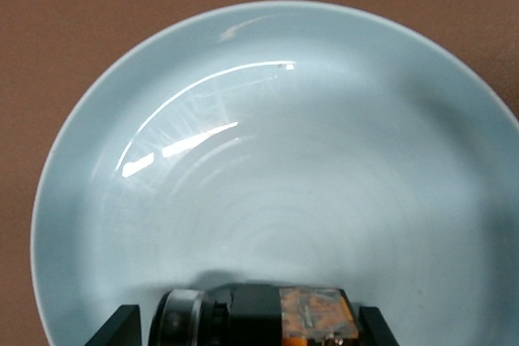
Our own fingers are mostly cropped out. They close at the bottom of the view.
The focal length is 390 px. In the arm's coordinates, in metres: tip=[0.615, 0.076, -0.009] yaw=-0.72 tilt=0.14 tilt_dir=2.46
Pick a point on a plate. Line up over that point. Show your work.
Plate: pixel (274, 141)
Where the gripper would land: (249, 329)
Gap right in the image ≈ 0.014 m
Gap up in the image ≈ 0.078 m
Image right, in the arm's axes = (cos(yaw), sin(yaw)) = (cos(-0.72), sin(-0.72)) = (0.752, -0.659)
Image up, in the arm's axes = (-sin(yaw), cos(yaw)) = (0.659, 0.752)
Move = gap right × image right + gap up × image up = 0.014 × (0.752, -0.659) + 0.078 × (0.659, 0.752) = (0.062, 0.049) m
New position = tip + move = (0.615, 0.076) + (0.062, 0.049) = (0.677, 0.125) m
Length of the move = √(0.062² + 0.049²) = 0.079 m
Lined up before the move (within 0.02 m)? 0.079 ≥ 0.02, so no
